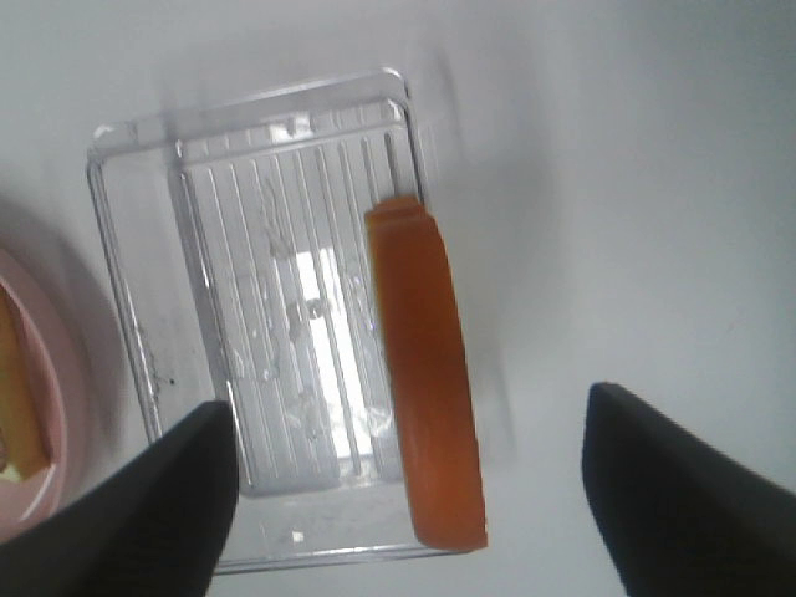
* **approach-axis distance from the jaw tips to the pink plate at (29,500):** 173 mm
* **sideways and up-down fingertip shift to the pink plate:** 193 mm left, 147 mm down
